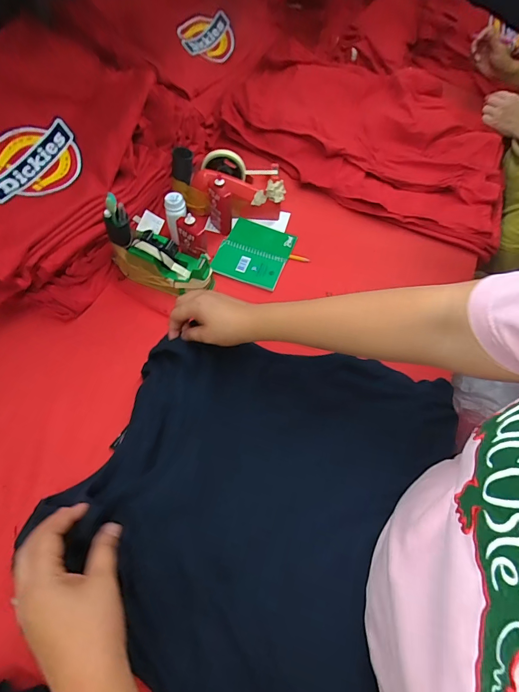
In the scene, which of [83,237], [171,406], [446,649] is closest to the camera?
[446,649]

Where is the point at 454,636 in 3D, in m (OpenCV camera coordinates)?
(0.116, 0.173, 0.211)

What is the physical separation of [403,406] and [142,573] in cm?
40.8

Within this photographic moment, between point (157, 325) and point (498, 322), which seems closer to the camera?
point (498, 322)

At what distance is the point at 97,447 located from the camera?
1.849 feet

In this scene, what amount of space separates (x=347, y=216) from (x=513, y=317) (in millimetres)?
571

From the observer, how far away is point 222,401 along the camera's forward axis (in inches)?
20.40

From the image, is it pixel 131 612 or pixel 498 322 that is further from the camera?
pixel 131 612

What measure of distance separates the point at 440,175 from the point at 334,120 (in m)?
0.286

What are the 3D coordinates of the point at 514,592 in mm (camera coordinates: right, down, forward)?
(141, 136, 195)

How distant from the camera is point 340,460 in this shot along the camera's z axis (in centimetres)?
50.6

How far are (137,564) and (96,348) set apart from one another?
357 mm

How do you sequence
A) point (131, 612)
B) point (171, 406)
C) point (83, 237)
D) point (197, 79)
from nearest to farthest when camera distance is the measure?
point (131, 612) → point (171, 406) → point (83, 237) → point (197, 79)

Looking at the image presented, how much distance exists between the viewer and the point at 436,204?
0.800 m

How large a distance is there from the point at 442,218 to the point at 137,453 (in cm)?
77.4

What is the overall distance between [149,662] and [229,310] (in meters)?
0.397

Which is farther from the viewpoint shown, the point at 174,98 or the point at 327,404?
the point at 174,98

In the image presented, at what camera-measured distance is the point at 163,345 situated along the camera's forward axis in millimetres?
539

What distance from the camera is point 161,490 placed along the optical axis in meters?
0.462

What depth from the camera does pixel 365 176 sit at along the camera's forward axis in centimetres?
79.6

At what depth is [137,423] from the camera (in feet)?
1.616

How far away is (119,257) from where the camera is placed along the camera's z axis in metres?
0.631

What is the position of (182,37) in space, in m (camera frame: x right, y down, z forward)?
(-0.192, -0.771, 0.881)
